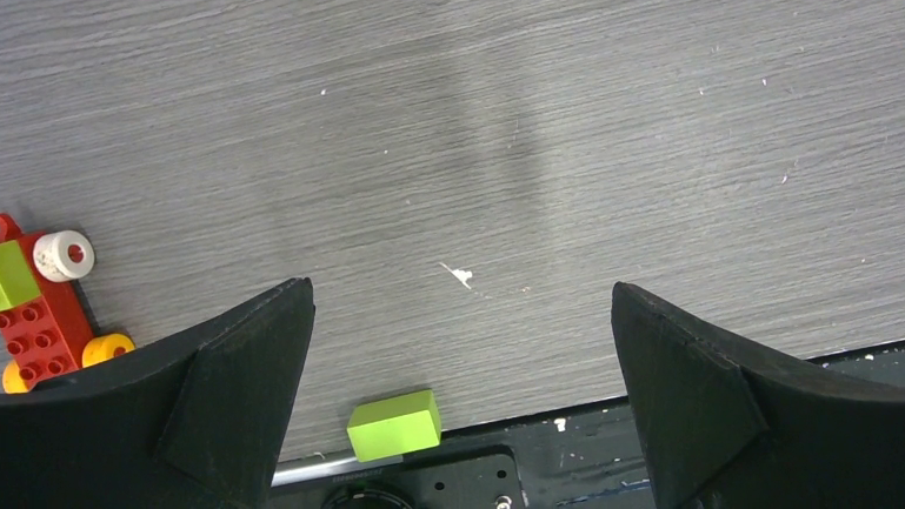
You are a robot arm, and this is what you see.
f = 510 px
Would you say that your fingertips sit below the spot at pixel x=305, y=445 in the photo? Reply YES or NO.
NO.
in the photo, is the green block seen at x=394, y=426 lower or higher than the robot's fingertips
The green block seen at x=394, y=426 is lower in the photo.
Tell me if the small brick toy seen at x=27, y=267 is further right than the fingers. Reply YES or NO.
NO
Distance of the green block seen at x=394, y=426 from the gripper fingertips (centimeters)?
Around 17.8 cm to the green block seen at x=394, y=426.
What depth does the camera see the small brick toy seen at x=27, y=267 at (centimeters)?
It's 26.3 cm away.
